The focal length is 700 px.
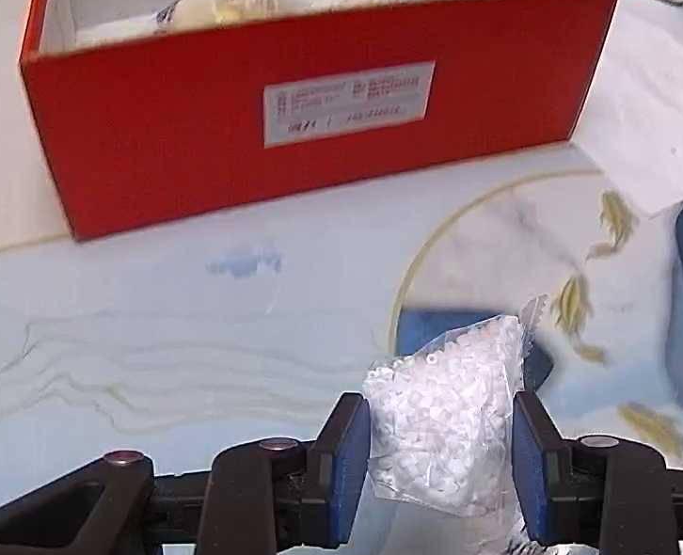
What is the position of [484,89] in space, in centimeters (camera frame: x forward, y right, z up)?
(33.5, 7.0, 9.3)

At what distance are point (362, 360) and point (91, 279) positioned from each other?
5.31 inches

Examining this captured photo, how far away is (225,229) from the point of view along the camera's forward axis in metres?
0.344

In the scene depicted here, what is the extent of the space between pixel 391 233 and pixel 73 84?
166 millimetres

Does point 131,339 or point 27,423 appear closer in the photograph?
point 27,423

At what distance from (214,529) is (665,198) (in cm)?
35.2

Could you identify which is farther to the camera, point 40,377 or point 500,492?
point 40,377

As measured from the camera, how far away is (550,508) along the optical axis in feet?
0.324

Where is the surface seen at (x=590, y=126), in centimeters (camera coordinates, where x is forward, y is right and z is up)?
(39.7, 14.8, 9.1)

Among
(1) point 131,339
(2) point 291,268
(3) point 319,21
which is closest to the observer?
(3) point 319,21

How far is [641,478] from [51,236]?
0.318 metres

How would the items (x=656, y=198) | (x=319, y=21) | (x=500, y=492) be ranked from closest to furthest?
1. (x=500, y=492)
2. (x=319, y=21)
3. (x=656, y=198)

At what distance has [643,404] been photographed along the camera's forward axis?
28.5 cm

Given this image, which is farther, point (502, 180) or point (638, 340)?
point (502, 180)

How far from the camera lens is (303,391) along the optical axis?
0.290m

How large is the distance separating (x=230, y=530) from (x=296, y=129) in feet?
0.844

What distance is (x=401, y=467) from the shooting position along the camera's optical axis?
152 mm

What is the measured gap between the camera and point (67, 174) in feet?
0.978

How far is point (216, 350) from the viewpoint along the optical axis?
30.1 centimetres

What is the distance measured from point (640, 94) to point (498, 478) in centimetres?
35.3

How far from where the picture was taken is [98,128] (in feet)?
0.931

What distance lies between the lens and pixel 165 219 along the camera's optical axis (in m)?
0.343

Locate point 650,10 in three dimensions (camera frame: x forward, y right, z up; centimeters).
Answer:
(49.9, 24.5, 21.5)
